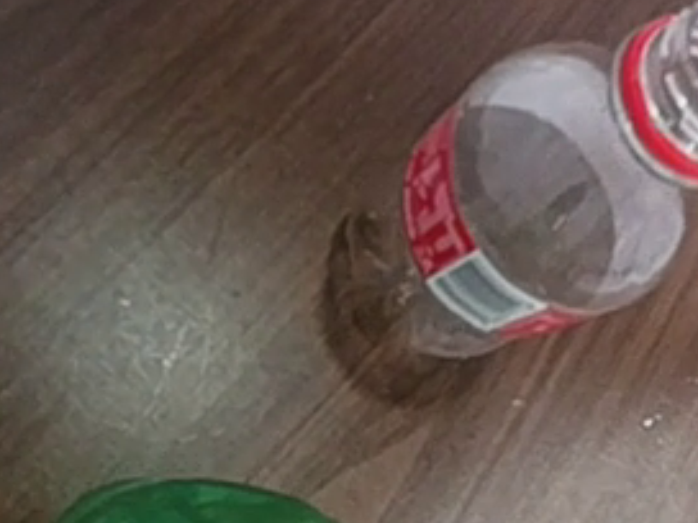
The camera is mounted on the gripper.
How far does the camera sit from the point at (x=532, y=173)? 166 mm
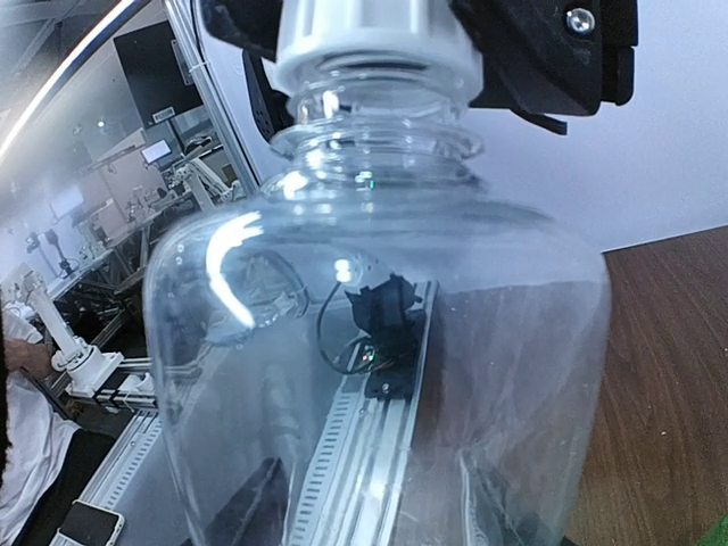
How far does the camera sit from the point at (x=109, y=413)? 707 mm
